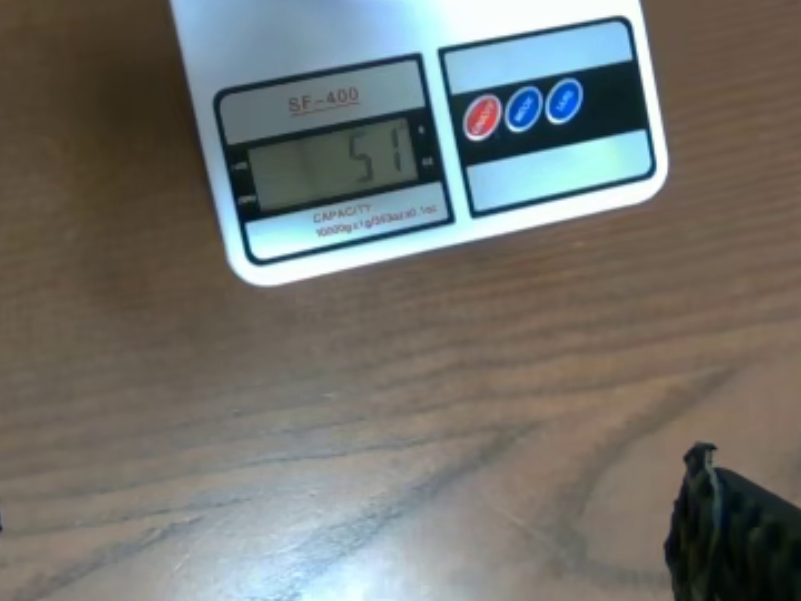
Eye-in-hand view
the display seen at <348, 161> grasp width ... 19 millimeters
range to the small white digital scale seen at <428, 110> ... 230 millimeters
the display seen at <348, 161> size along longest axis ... 50 millimeters
